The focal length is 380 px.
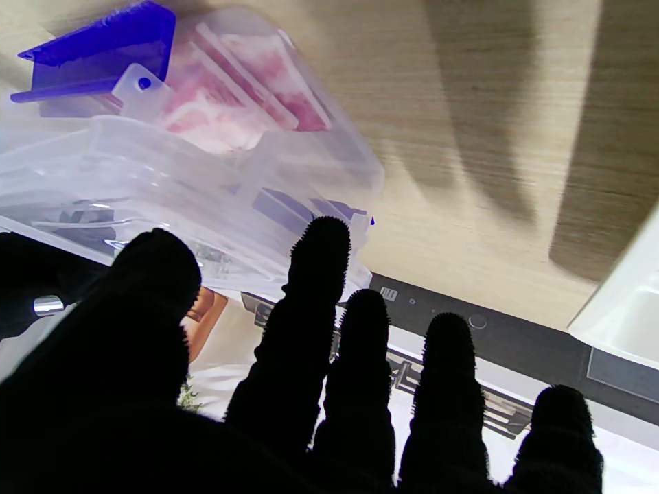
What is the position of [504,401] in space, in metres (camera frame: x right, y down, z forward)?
(0.216, 0.192, 0.470)

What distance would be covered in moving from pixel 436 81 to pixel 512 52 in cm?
3.0

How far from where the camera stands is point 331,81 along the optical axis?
6.53 inches

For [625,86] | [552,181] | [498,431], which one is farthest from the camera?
[498,431]

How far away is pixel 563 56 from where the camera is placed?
113mm

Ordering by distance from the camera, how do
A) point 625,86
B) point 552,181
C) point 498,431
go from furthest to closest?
point 498,431, point 552,181, point 625,86

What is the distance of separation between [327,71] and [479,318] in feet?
1.47

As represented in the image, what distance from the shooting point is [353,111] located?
182mm

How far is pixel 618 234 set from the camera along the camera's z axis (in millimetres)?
198

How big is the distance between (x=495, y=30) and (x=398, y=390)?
50.3 cm

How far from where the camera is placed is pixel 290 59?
0.15m

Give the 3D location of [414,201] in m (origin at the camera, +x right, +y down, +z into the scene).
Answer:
(0.058, -0.031, 0.259)

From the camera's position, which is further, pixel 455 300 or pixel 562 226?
pixel 455 300

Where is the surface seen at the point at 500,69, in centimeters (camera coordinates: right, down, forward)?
(5.6, -5.9, 12.7)

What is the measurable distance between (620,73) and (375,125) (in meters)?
0.10

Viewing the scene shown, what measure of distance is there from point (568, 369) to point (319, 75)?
0.47 m

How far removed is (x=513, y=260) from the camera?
0.29 meters

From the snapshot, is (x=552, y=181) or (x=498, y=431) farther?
(x=498, y=431)

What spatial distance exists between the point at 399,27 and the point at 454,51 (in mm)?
20

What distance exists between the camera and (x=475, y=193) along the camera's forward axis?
0.21 meters

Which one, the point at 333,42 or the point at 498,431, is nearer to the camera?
the point at 333,42

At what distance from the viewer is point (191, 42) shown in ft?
0.48

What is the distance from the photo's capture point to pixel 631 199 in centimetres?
16.6
